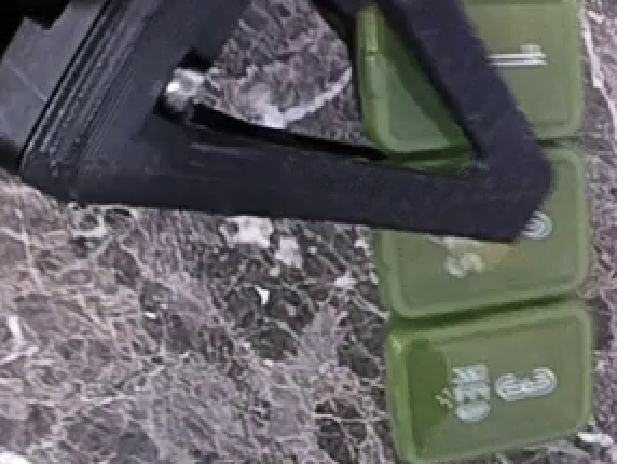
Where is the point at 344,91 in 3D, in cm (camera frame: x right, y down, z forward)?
(1.2, -4.9, 25.6)

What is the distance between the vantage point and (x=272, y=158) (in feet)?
0.334

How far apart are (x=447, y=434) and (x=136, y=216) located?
142mm

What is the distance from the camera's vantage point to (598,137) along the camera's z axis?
245 millimetres

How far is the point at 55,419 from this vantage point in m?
0.211

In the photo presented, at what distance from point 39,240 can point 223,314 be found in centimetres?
6.9

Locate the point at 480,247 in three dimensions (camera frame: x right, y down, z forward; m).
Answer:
(0.030, 0.003, 0.126)

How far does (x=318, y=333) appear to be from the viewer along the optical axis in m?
0.219

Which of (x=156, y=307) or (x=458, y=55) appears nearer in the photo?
(x=458, y=55)

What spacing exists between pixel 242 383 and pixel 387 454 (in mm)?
47

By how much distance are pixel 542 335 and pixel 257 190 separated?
62 millimetres

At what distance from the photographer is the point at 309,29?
0.883 feet

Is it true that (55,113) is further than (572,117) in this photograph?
No

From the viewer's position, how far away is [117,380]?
0.216 meters

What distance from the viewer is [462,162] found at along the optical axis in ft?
0.396

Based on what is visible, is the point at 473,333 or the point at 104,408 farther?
the point at 104,408

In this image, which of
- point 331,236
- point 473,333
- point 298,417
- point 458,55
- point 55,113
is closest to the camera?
point 55,113

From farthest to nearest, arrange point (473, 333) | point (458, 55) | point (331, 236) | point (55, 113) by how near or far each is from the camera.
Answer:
1. point (331, 236)
2. point (473, 333)
3. point (458, 55)
4. point (55, 113)

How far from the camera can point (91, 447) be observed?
0.679 ft

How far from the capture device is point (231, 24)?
9.1cm

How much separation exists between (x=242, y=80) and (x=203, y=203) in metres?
0.168

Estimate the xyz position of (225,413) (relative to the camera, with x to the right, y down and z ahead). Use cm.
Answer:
(-2.5, 5.2, 21.0)

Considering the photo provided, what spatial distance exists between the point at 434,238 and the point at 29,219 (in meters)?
0.164
